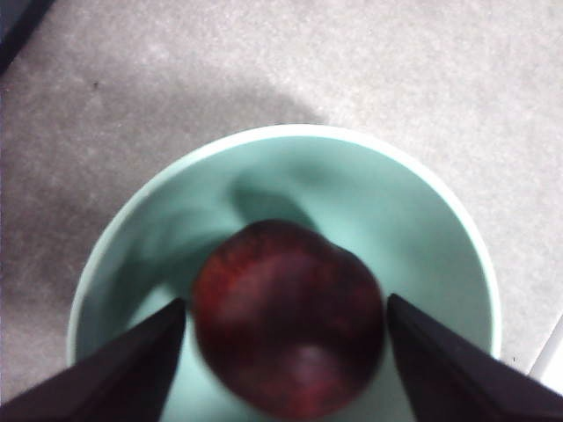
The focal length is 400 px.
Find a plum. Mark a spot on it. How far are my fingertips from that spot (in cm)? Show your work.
Where the fingertips would meet: pixel (291, 307), depth: about 12.3 cm
Plum: pixel (289, 331), depth: about 9.5 cm
Ahead = object depth - fingertip depth = 9.5 - 12.3 = -2.8 cm
Right of the fingertips: about -0.1 cm
Down from the fingertips: about -0.1 cm
Total distance = sqrt(ahead^2 + right^2 + down^2) = sqrt((-2.8)^2 + (-0.1)^2 + (-0.1)^2) = 2.8 cm
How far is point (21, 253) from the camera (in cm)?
14.9
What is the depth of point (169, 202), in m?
0.115
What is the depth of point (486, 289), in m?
0.120
